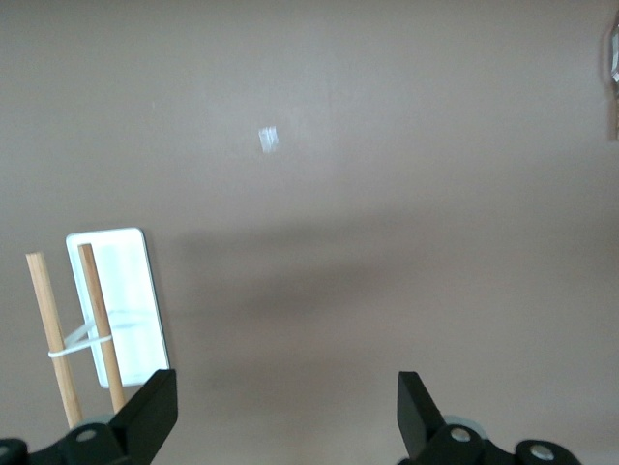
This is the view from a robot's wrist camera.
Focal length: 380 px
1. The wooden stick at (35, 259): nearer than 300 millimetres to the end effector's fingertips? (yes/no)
No
